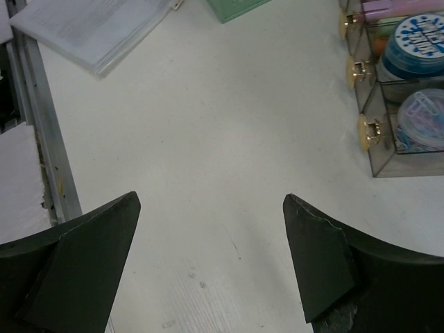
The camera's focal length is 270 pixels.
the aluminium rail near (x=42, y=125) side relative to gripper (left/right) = Left.
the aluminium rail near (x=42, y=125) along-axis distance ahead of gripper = 25 cm.
